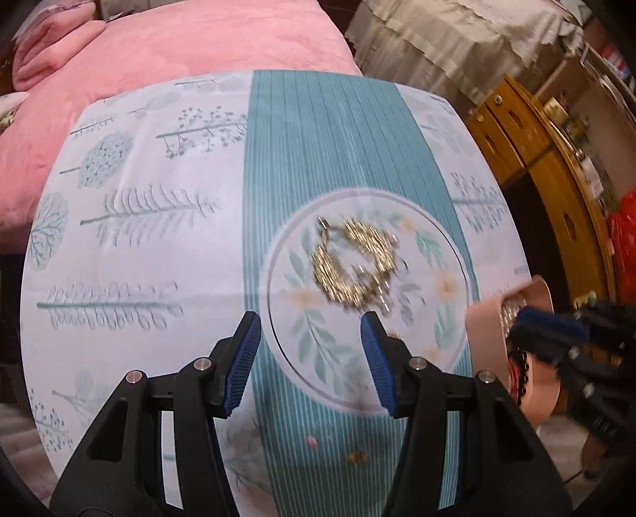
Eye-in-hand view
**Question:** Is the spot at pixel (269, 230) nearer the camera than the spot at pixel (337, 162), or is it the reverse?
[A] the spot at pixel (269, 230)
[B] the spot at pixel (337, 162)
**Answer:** [A] the spot at pixel (269, 230)

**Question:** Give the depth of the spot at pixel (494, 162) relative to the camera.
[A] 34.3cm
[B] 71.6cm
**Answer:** [B] 71.6cm

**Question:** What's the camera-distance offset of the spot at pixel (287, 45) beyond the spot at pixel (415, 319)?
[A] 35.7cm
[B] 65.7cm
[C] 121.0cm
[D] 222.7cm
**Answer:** [A] 35.7cm

